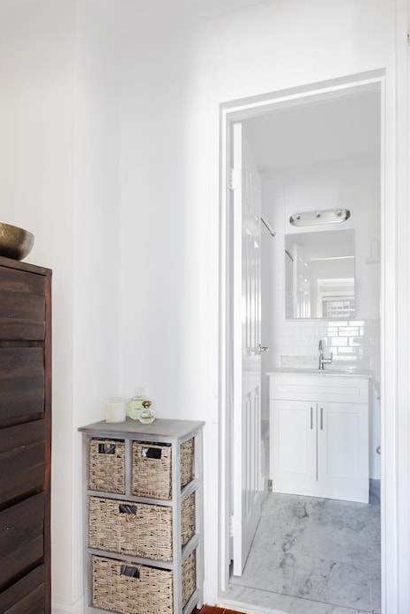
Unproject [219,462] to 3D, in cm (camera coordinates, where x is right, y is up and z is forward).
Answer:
(7, -71, 177)

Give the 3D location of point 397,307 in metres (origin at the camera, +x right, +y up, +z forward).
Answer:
(0.75, -0.01, 1.53)

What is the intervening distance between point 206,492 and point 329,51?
1.96 m

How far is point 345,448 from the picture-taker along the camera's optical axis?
2786 millimetres

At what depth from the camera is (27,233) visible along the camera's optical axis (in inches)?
52.0

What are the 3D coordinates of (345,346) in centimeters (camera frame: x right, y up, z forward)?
(119, -34, 331)

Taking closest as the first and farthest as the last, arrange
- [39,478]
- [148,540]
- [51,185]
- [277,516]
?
[39,478], [148,540], [51,185], [277,516]

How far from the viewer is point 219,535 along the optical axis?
1.74 meters

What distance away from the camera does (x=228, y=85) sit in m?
1.87

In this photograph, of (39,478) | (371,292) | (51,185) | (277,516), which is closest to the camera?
(39,478)

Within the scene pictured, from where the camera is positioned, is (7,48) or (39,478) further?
(7,48)

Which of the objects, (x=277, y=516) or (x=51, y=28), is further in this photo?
(x=277, y=516)

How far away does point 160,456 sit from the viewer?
5.04 ft

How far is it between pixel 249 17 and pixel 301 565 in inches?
104

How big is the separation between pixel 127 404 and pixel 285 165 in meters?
2.58

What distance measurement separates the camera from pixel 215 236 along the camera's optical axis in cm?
183

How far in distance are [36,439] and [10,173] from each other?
48.4 inches

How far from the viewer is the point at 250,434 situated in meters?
2.19

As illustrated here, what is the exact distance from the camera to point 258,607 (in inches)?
64.9

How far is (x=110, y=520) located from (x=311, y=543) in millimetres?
1254

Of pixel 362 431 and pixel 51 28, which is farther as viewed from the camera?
pixel 362 431

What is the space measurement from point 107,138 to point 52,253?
24.7 inches

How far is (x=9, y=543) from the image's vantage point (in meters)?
1.15
